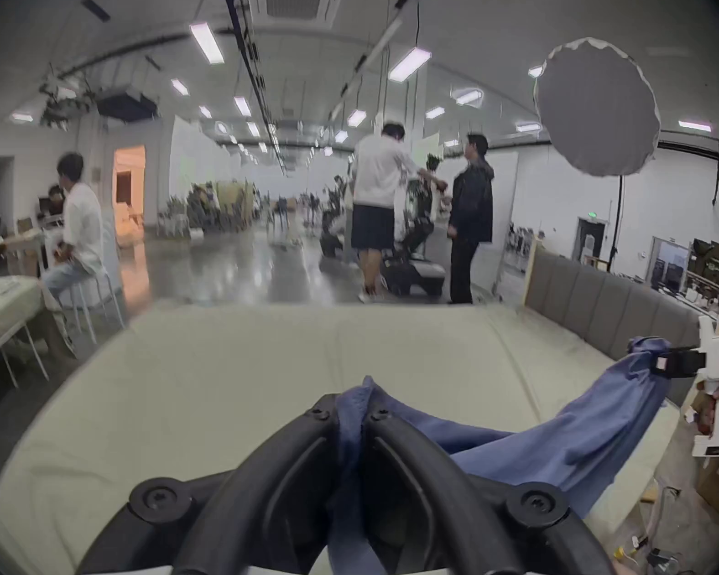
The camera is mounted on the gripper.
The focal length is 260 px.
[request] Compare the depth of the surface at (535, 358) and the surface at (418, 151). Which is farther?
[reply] surface at (418, 151)
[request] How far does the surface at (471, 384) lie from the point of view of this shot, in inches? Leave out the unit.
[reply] 26.2
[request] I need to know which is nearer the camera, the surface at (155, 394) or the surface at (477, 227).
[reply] surface at (155, 394)
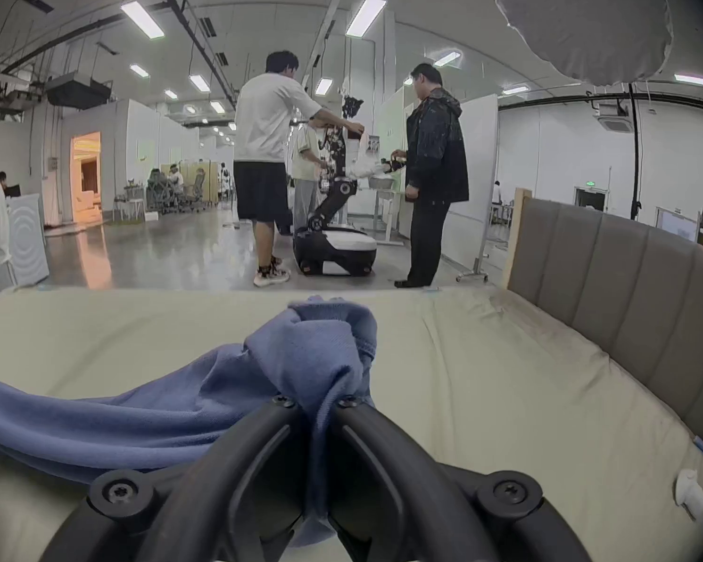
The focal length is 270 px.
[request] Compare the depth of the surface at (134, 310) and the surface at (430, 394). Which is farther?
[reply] surface at (134, 310)
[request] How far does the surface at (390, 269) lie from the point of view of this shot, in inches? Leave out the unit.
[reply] 104.0
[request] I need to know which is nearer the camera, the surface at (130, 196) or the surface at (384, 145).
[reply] surface at (384, 145)
